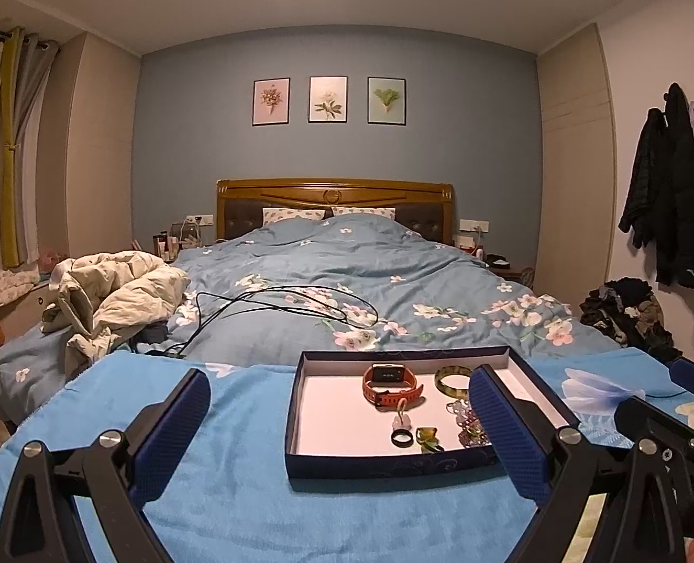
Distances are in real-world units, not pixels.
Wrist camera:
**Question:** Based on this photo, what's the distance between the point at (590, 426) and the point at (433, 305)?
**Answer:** 79.3 cm

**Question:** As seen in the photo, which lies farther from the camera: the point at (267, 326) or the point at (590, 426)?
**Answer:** The point at (267, 326)

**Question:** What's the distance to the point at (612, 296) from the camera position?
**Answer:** 126.8 cm

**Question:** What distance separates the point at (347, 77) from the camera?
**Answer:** 216.6 cm

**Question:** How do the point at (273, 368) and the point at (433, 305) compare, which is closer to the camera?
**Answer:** The point at (273, 368)

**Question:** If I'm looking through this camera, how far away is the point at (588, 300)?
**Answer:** 149.7 cm

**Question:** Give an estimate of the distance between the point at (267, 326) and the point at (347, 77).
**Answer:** 227.8 cm

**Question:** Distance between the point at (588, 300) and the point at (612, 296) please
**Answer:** 23.1 cm

